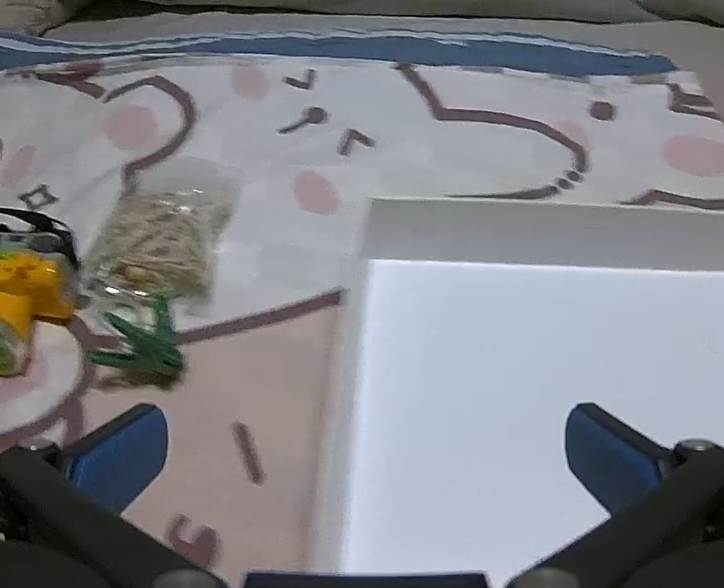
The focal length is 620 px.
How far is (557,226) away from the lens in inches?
14.17

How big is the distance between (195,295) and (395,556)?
196 millimetres

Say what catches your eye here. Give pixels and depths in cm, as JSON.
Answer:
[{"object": "green clip", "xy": [139, 345], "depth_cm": 31.4}, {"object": "yellow headlamp", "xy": [11, 291], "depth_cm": 32.7}, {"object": "white tray", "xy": [608, 221], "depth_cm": 35.3}]

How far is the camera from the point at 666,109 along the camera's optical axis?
1.556ft

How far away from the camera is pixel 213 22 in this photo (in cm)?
62.6

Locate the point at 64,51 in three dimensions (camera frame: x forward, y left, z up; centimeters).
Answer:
(56.6, 31.9, 25.3)

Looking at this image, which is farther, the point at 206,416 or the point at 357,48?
the point at 357,48

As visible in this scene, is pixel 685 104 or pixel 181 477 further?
pixel 685 104

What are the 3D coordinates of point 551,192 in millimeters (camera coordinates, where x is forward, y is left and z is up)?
(436, -139, 73)

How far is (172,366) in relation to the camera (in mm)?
322

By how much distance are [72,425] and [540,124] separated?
1.331ft

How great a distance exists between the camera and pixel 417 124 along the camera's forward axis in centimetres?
46.1

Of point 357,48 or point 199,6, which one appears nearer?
point 357,48

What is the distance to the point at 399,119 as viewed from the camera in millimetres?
462

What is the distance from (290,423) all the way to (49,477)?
24.0cm

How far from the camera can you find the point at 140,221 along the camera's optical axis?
1.232 feet

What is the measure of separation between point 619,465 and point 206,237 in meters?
0.310

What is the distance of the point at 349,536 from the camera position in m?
0.275
